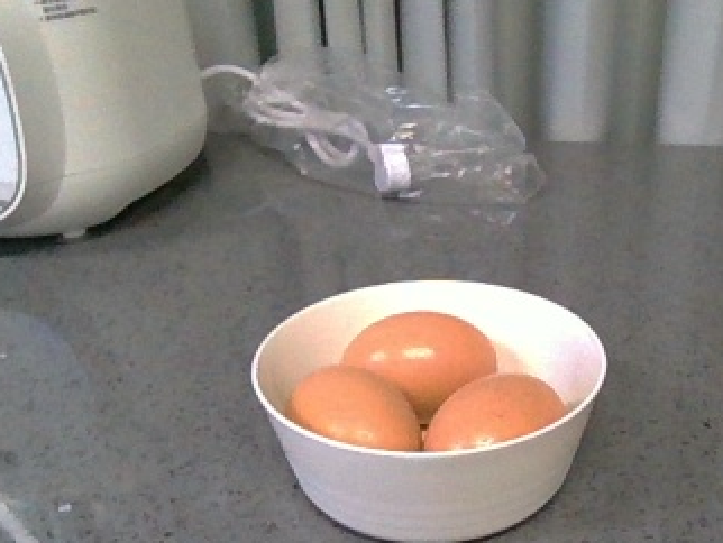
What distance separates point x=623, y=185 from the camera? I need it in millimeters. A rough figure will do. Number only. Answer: 616
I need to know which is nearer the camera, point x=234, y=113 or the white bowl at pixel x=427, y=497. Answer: white bowl at pixel x=427, y=497
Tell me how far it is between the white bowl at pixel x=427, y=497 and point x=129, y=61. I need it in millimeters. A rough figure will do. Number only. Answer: 359
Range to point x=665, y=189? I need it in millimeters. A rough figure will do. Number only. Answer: 603
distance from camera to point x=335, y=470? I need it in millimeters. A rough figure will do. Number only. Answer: 268
